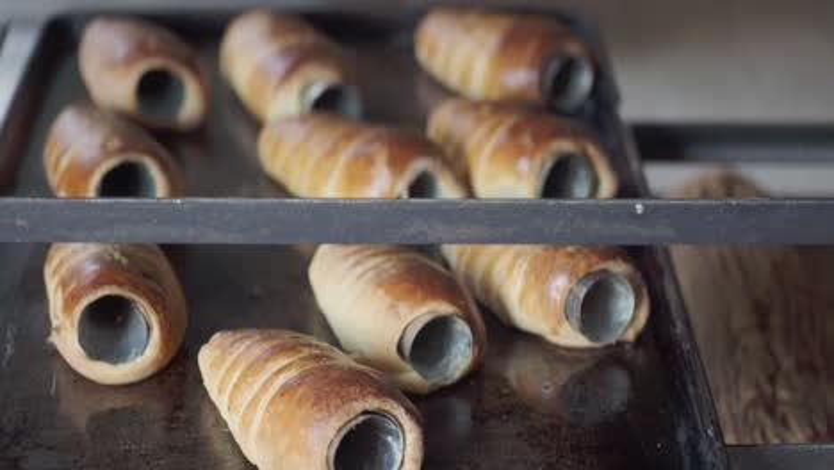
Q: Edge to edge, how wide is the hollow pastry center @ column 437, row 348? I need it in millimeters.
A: Roughly 31 millimeters
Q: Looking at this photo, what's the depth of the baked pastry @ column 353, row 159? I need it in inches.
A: Roughly 37.1 inches
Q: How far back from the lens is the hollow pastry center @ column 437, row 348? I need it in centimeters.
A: Roughly 88.5 centimeters
